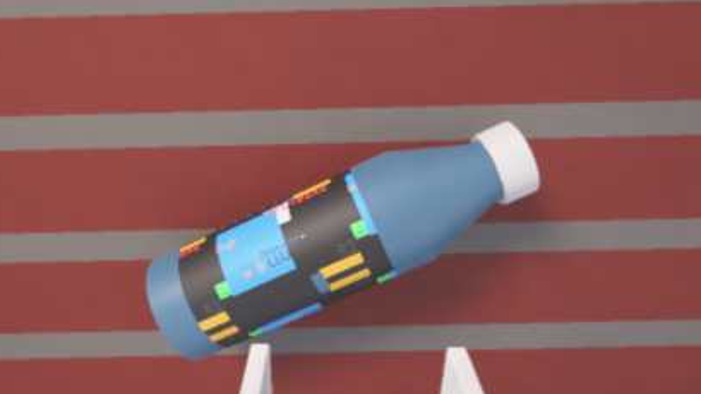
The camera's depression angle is 75 deg.
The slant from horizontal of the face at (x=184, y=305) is 19 deg.
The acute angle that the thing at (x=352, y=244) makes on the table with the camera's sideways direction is 24 deg.
